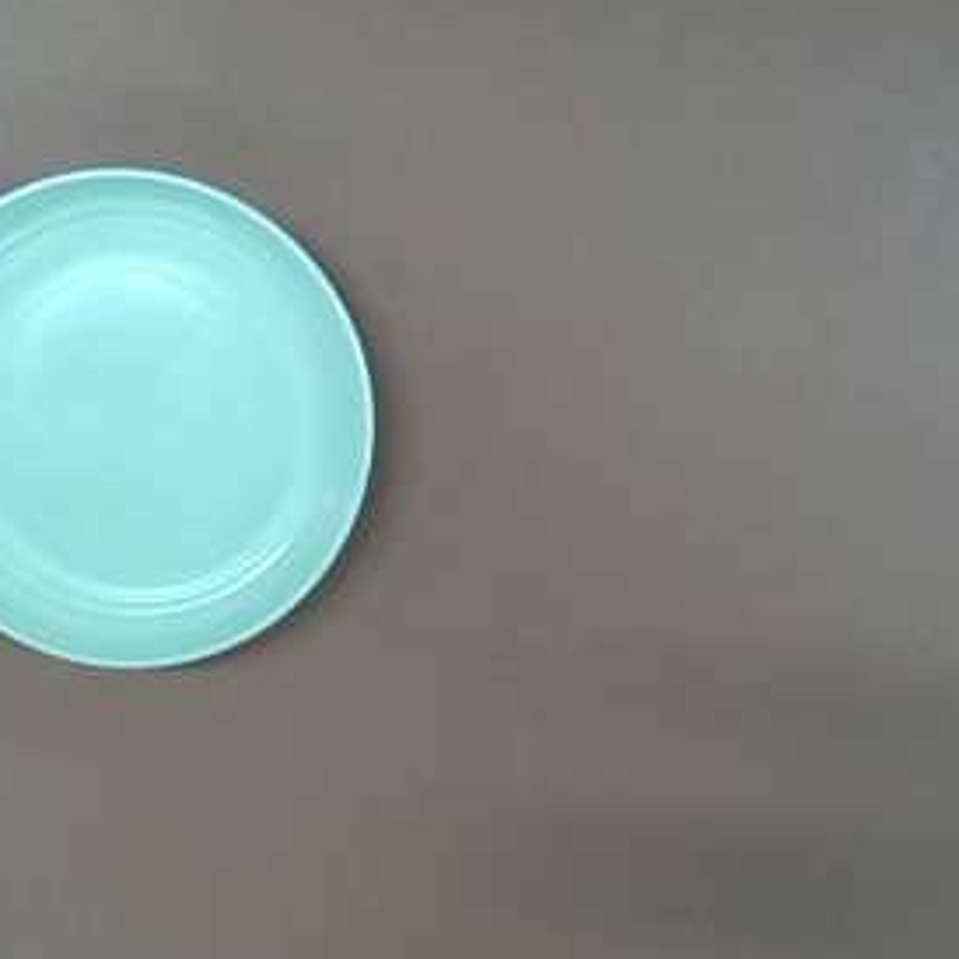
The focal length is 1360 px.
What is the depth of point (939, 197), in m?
0.550
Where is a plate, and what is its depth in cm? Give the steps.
Pixel: (120, 376)
Edges: (15, 638), (234, 200)
Apparent size = sqrt((234 - 15)^2 + (638 - 200)^2) = 490 px
Actual size: about 20.1 cm
Distance = focal length * actual size / apparent size = 1360 * 20.1 / 490 = 55.8 cm
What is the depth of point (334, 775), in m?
0.594
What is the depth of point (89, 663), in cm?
58.4
